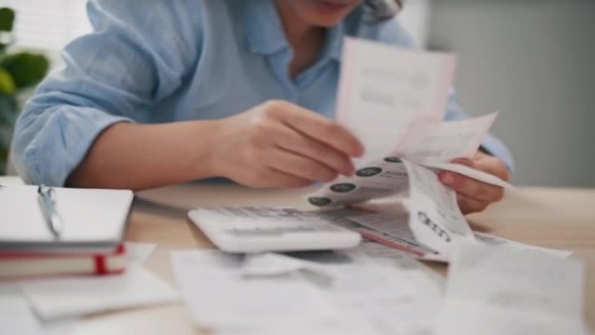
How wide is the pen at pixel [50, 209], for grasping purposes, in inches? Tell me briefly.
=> The pen at pixel [50, 209] is roughly 0.4 inches across.
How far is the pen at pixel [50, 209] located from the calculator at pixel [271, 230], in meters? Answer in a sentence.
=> The distance of the pen at pixel [50, 209] from the calculator at pixel [271, 230] is about 0.180 meters.
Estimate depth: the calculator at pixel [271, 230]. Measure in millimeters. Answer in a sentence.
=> The estimated depth of the calculator at pixel [271, 230] from the camera is 703 millimeters.
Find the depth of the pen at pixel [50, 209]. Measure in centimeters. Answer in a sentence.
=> The distance from the camera to the pen at pixel [50, 209] is 68.5 centimeters.
